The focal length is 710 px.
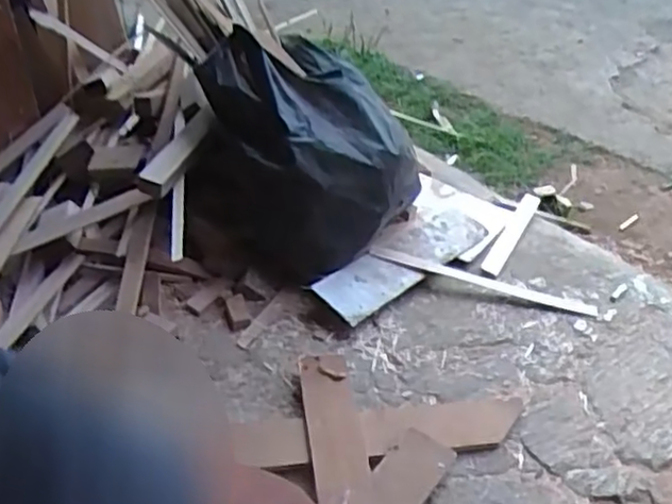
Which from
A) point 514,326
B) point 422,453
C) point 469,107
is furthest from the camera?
point 469,107

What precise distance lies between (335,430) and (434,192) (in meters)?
0.526

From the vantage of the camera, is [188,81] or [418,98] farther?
[418,98]

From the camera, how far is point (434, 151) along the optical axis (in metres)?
1.578

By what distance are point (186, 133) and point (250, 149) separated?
0.429ft

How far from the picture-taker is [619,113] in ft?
5.976

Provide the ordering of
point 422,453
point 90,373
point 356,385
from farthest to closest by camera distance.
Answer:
point 356,385
point 422,453
point 90,373

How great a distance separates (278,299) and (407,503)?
0.351m

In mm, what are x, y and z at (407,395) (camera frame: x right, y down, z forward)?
(90, 179, 895)

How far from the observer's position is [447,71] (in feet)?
6.352

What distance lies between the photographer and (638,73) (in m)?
2.102

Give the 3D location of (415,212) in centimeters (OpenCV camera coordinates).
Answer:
(12.8, -6.4, 115.3)

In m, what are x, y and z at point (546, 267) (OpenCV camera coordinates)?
(0.325, 0.024, 1.106)

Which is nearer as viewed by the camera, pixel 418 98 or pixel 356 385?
pixel 356 385

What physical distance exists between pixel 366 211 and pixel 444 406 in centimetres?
27.7

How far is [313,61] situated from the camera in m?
1.062

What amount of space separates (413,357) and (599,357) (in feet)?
0.819

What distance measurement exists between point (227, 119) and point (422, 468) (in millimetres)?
523

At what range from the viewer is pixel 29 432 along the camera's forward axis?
0.340m

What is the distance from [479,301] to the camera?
3.384 ft

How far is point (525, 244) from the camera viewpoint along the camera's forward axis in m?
1.152

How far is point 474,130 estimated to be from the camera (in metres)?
1.691

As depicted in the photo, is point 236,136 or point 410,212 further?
point 410,212
